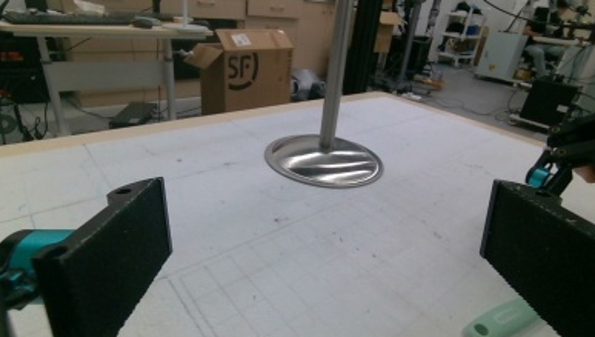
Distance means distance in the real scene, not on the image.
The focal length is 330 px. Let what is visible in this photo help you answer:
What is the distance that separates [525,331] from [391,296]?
8.8 centimetres

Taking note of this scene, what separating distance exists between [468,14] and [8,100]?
448.4cm

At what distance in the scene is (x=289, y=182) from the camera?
0.368 meters

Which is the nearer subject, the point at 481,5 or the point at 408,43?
the point at 408,43

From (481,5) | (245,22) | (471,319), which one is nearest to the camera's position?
(471,319)

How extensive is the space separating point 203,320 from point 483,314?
18.6 cm

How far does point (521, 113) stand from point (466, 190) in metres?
3.016

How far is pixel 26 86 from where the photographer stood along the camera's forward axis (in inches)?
81.72

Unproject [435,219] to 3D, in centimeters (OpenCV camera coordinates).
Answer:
(13.8, 5.1, 33.3)

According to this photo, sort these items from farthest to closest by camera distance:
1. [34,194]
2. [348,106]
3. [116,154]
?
[348,106]
[116,154]
[34,194]

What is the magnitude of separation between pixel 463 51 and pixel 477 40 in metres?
0.187

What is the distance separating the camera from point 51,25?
4.109ft

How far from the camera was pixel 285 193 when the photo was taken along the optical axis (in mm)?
347

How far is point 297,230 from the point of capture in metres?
0.294

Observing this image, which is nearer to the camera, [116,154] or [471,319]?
[471,319]

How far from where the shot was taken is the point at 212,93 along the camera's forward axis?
1.918 metres

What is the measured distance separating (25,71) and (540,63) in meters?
4.341

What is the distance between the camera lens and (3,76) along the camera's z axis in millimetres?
2025

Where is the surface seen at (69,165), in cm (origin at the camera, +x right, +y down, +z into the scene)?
(-24.5, -0.3, 35.3)

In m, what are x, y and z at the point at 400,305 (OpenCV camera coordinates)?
(0.071, 0.095, 0.230)

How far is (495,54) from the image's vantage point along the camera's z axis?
3878 mm

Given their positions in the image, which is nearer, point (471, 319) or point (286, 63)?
point (471, 319)

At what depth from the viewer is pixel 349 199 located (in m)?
0.350
